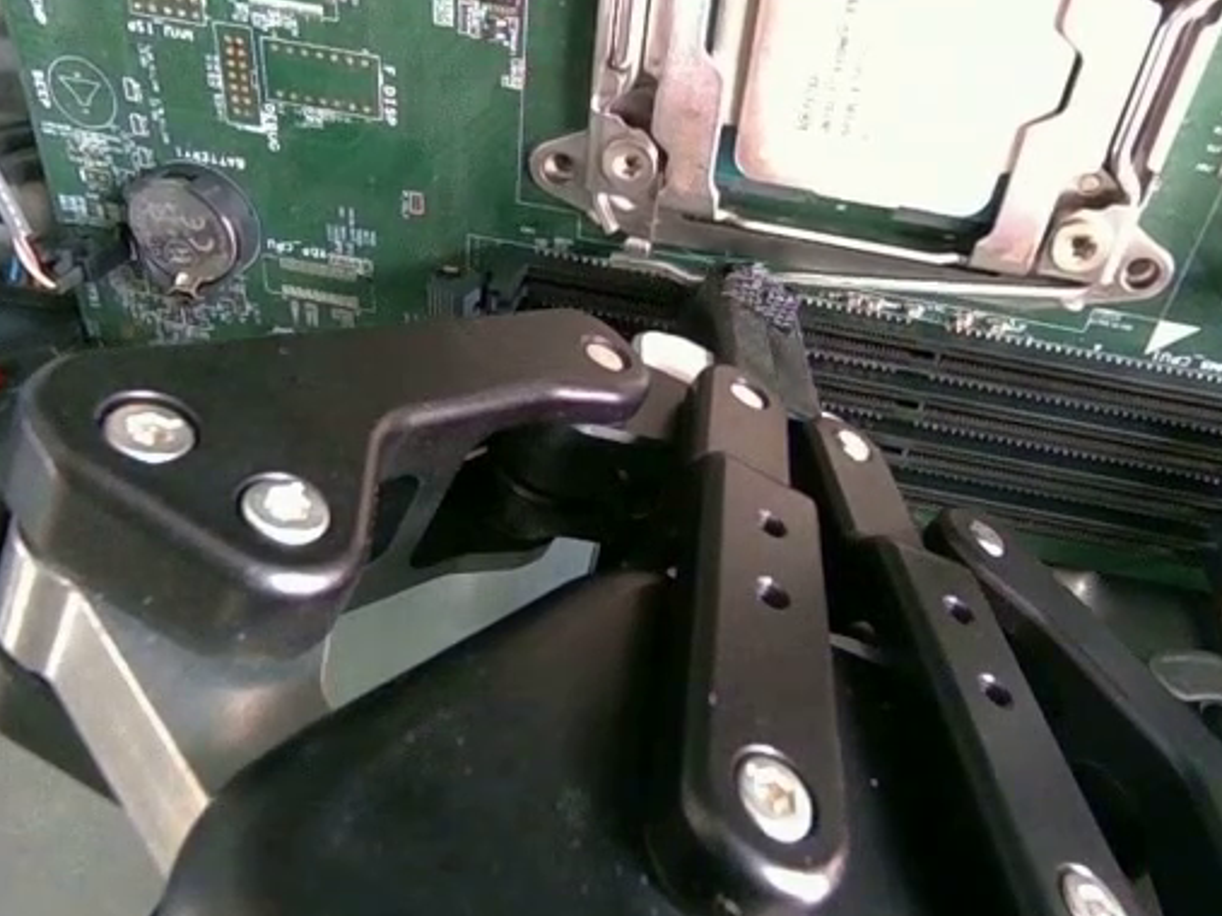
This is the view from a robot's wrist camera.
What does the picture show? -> A black robotic hand reaches over a computer motherboard, near its long black slots.
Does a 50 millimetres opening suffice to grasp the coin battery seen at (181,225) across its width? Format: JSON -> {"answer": true}
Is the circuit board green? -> Yes, the circuit board is green.
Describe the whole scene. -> A black mechanical hand with silver screws fills the foreground, with its fingers reaching toward a row of long black slots on a green motherboard. Behind the slots, a processor sits in a shiny metal frame at the upper right. A round coin battery is on the board at the upper left.
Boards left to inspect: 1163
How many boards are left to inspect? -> There are 1163 boards left to inspect.
